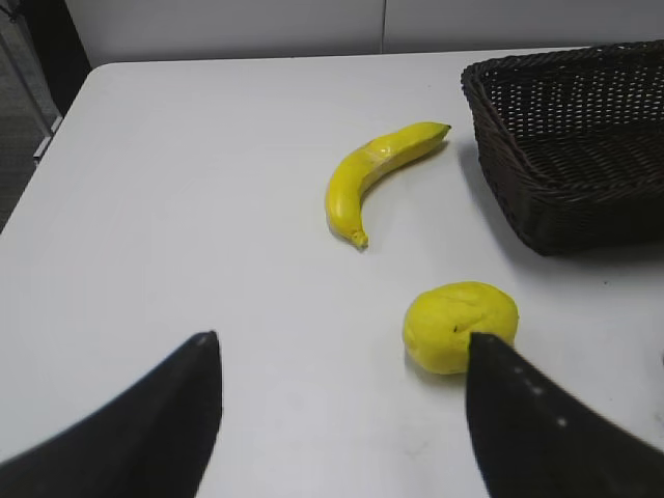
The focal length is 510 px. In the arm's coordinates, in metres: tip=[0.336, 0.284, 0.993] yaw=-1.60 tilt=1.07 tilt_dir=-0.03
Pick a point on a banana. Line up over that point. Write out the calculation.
Banana: at (376, 174)
Spot straight below the gripper: below the image
Error right in the image ≈ 0.037 m
Error up in the image ≈ 0.324 m
Image right, in the arm's axes = (cos(yaw), sin(yaw)) = (cos(-1.60), sin(-1.60)) = (-0.029, -1.000)
Image up, in the arm's axes = (-sin(yaw), cos(yaw)) = (1.000, -0.029)
Move = error right × image right + error up × image up = 0.037 × (-0.029, -1.000) + 0.324 × (1.000, -0.029) = (0.323, -0.046) m
Target = tip + move = (0.336, 0.284) + (0.323, -0.046) = (0.659, 0.238) m
Length of the move = √(0.323² + (-0.046)²) = 0.326 m
Lined up to begin with (within 0.02 m)? 0.326 ≥ 0.02, so no
